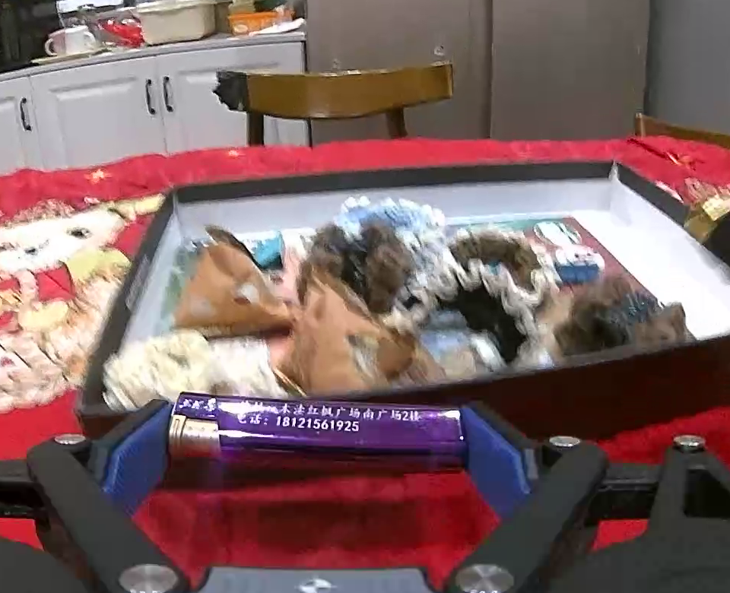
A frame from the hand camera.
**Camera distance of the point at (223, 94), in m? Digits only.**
1.029

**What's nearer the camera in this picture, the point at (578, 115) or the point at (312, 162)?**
point at (312, 162)

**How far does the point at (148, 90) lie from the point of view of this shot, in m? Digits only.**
1.566

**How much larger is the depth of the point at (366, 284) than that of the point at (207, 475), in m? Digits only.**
0.087

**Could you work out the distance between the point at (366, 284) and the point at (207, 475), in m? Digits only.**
0.122

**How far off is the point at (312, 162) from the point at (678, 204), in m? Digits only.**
0.307

